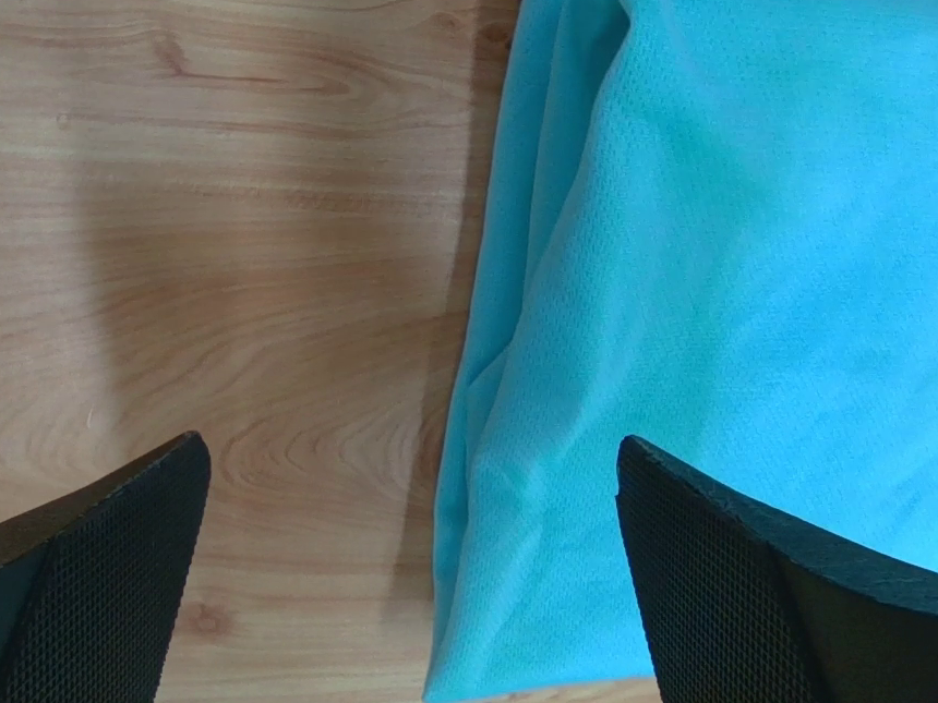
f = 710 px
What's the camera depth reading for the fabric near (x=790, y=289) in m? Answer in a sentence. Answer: The image puts the fabric near (x=790, y=289) at a depth of 0.165 m.
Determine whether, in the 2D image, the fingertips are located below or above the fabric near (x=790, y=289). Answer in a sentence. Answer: In the 2D image, the fingertips are below the fabric near (x=790, y=289).
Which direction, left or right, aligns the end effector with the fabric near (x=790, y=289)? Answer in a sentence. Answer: From the hand's current position, the fabric near (x=790, y=289) is to the right.
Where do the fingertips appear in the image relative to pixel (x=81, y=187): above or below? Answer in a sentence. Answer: The fingertips appear below pixel (x=81, y=187) in the image.
